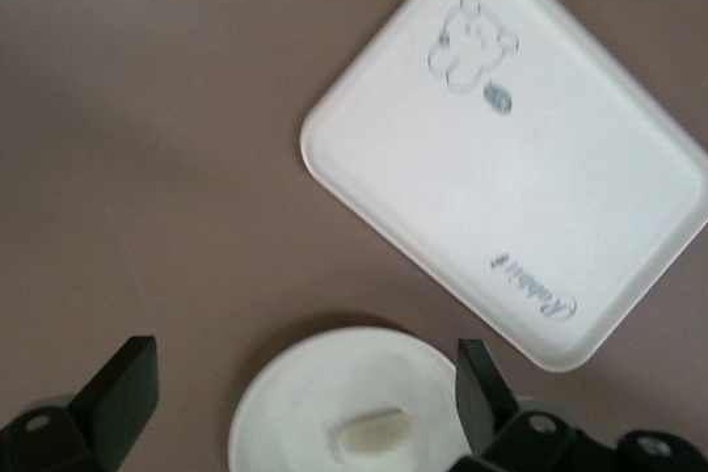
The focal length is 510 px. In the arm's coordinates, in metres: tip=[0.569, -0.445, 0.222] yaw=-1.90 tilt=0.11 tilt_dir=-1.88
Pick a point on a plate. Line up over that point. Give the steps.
Plate: at (348, 374)
Where the gripper would land: (292, 233)
Error right in the picture ≈ 0.041 m
Error up in the picture ≈ -0.114 m
Picture right, in the arm's axes = (cos(yaw), sin(yaw)) = (cos(-1.90), sin(-1.90)) = (-0.323, -0.946)
Picture up, in the arm's axes = (-sin(yaw), cos(yaw)) = (0.946, -0.323)
Move = error right · picture right + error up · picture up = 0.041 · (-0.323, -0.946) + (-0.114) · (0.946, -0.323) = (-0.121, -0.002) m
New position = tip + move = (0.569, -0.445) + (-0.121, -0.002) = (0.448, -0.447) m
Length of the move = √((-0.121)² + (-0.002)²) = 0.121 m
Lined up before moving (within 0.02 m)? 0.121 ≥ 0.02, so no
